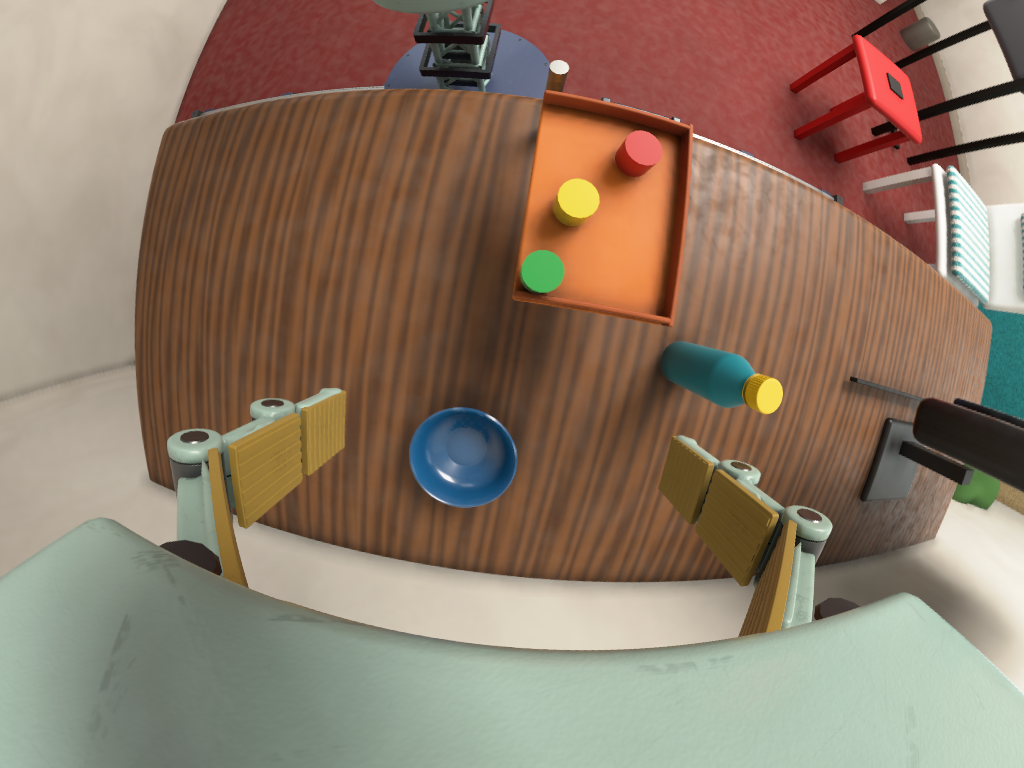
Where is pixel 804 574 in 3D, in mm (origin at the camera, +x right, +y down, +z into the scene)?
(90, 58, 84)

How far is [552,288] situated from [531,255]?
0.031 metres

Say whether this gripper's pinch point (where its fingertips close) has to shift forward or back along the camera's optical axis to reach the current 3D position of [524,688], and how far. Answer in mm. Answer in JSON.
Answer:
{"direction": "back", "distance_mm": 175}

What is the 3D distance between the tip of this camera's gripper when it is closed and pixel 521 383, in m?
0.287

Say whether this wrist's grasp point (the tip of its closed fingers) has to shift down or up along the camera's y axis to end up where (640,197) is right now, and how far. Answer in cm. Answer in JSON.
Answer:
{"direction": "up", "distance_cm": 20.2}

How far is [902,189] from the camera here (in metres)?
1.083

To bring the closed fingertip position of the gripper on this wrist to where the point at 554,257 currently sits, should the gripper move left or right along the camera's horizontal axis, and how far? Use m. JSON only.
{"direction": "right", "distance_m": 0.036}

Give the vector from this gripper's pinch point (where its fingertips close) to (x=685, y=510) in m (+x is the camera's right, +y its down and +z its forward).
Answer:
(0.087, 0.030, -0.030)

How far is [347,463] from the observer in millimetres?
502

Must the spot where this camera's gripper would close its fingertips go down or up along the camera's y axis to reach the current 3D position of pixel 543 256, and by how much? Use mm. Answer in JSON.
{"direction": "up", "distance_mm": 131}

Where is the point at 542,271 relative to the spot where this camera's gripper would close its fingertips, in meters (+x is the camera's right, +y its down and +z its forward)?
(0.026, -0.119, 0.094)

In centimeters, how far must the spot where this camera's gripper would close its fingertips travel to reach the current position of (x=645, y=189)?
26.8

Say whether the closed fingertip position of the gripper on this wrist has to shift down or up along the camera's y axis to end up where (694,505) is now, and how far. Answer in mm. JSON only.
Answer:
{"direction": "down", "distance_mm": 26}

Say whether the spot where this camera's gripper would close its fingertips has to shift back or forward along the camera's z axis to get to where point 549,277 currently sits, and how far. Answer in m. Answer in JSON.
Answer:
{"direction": "forward", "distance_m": 0.095}

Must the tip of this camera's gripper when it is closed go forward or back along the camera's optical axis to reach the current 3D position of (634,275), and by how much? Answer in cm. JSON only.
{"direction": "forward", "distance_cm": 12.8}

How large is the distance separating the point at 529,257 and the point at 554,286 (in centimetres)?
3.0

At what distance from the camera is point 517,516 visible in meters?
0.520

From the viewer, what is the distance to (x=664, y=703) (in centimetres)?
2.1

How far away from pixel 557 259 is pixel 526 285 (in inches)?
1.27

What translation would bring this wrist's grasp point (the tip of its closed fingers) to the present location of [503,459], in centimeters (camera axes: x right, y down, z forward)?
(-0.8, 6.4, 28.4)
